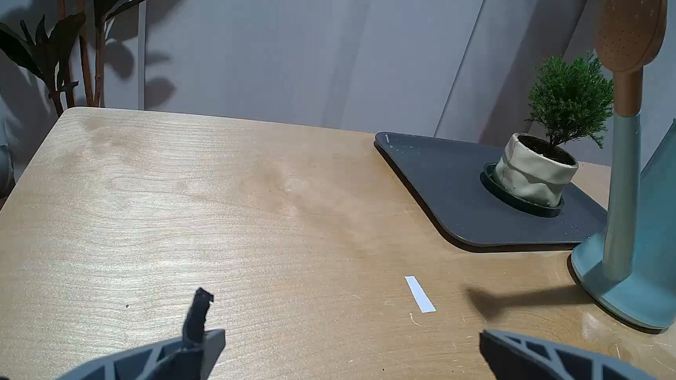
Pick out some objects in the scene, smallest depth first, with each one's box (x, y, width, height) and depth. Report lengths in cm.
1. small green potted plant: [493, 52, 120, 157], 49.6 cm
2. dark gray tray: [375, 132, 231, 119], 55.2 cm

